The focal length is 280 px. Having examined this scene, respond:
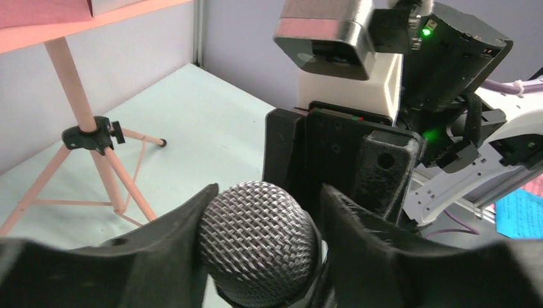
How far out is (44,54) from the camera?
20.93 inches

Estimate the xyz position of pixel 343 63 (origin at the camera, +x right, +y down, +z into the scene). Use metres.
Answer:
(0.032, -0.042, 0.127)

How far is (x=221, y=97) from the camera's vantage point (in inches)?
34.35

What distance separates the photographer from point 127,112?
2.446ft

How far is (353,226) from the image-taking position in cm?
8.8

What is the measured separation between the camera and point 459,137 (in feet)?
0.778

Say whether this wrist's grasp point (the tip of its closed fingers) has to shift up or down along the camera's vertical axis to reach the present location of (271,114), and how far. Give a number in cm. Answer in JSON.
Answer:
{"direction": "up", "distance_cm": 4.2}

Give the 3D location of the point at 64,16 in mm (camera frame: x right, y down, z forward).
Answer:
(-165, -109, 215)

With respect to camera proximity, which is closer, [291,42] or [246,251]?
[246,251]

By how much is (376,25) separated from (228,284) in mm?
120

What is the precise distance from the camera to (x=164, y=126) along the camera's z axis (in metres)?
0.746

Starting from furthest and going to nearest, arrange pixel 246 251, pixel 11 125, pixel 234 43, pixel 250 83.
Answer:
1. pixel 250 83
2. pixel 234 43
3. pixel 11 125
4. pixel 246 251

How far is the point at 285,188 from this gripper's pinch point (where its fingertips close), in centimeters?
1.8

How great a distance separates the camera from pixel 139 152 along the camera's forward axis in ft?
2.211

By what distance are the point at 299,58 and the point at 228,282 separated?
0.347ft

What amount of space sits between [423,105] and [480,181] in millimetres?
357

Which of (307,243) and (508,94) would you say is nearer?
(307,243)

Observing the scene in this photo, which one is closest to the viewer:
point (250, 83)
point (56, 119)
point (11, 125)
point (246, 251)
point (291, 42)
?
point (246, 251)

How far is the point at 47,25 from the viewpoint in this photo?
0.211 metres

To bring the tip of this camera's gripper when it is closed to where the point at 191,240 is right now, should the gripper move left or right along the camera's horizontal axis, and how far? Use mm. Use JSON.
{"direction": "left", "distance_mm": 26}

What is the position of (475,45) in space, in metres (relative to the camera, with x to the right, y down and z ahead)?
(0.120, -0.064, 0.162)

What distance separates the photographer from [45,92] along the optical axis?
568 millimetres

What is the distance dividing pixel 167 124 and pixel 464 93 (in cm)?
69.4

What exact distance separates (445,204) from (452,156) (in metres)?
0.320

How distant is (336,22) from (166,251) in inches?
4.12

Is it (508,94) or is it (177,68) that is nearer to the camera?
(508,94)

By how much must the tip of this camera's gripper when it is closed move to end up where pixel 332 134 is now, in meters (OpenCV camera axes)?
(0.034, -0.030, 0.004)
